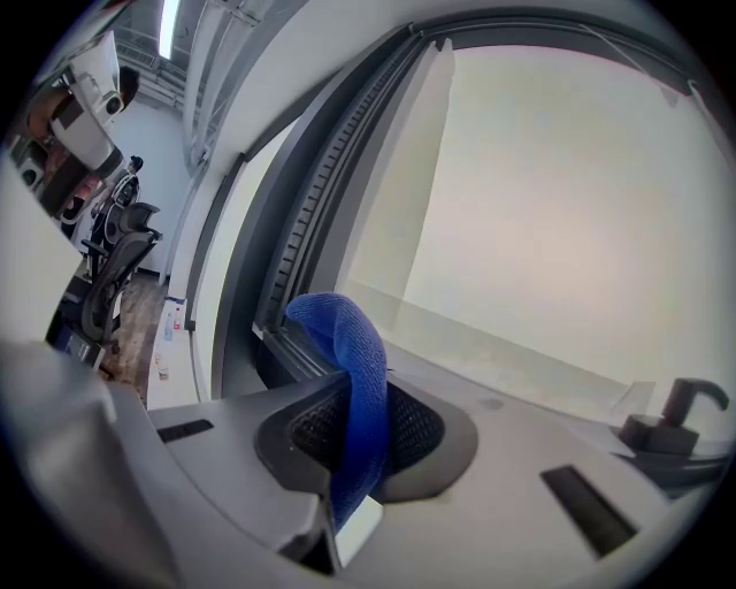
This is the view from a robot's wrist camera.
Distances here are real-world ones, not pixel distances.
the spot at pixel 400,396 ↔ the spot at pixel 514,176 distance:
228 millimetres.
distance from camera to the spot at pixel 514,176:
133 millimetres.
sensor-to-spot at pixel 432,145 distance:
191 millimetres.
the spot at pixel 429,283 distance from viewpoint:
169 millimetres.
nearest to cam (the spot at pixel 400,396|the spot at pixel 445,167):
The spot at pixel 400,396.
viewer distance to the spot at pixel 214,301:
882 millimetres.
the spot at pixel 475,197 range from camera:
155 millimetres.
